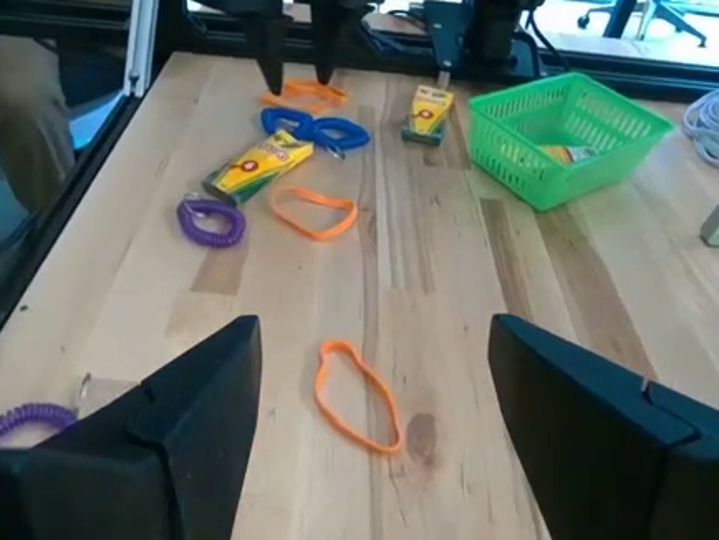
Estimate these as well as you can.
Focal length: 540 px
### Splitting the picture with one vertical line so the purple coil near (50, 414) and the yellow crayon pack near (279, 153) land on different sides, which side gets the purple coil: left or right?
(A) right
(B) left
B

### Suppose the yellow crayon pack and the purple coil traded spots. Would the yellow crayon pack then be nearer the camera than the purple coil?
(A) yes
(B) no
A

### If you widened the canvas to add room next to the yellow crayon pack on the side away from the purple coil, which edge would you extend, right or left?
(A) left
(B) right
B

### With y pointing up, when moving the mouse from the yellow crayon pack to the purple coil, is the vertical offset positive or negative?
(A) negative
(B) positive
A

